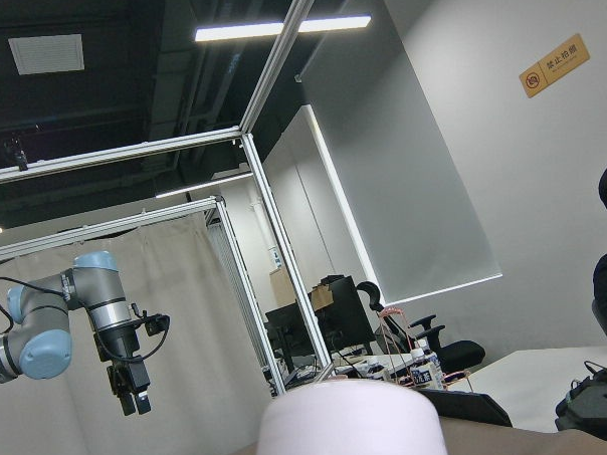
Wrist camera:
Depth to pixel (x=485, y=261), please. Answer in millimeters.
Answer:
About 3358 millimeters.
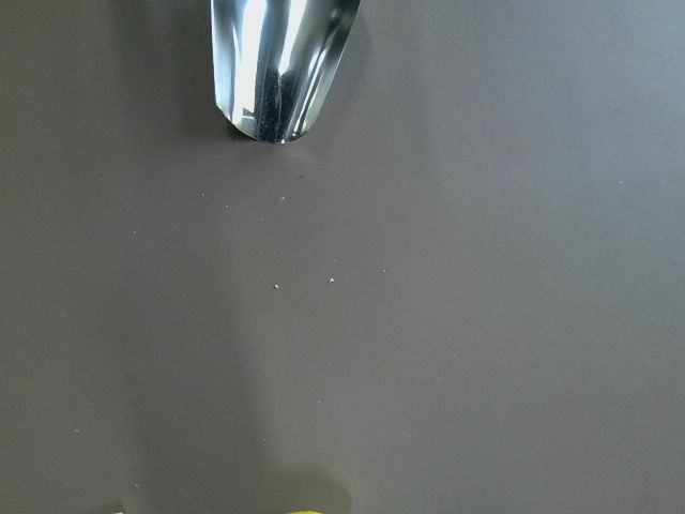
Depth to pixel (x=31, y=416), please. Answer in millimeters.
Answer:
About 348 millimeters.
